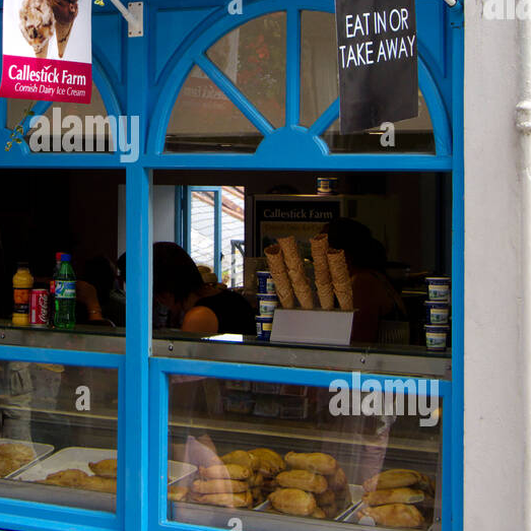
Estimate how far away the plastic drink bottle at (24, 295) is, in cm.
585.5
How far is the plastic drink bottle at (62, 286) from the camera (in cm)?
580.5
